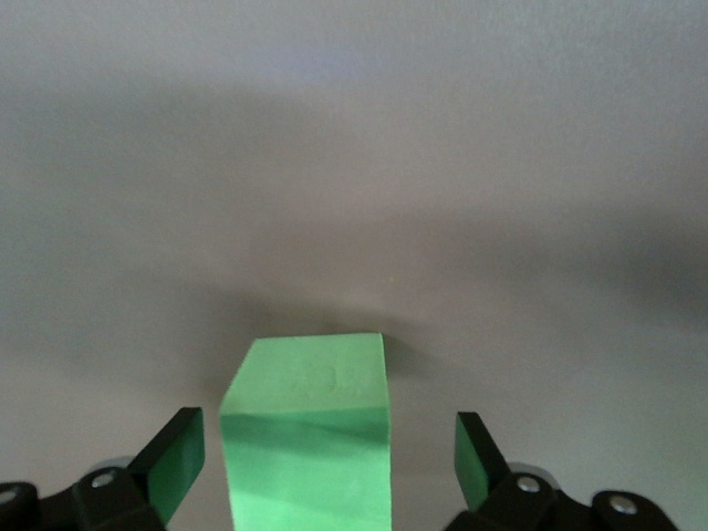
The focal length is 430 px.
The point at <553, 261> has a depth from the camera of 178 mm.
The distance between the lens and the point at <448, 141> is 161 mm.
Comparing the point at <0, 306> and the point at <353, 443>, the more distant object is the point at <0, 306>.
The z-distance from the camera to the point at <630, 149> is 158 mm.
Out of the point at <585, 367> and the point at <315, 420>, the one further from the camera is the point at <585, 367>.
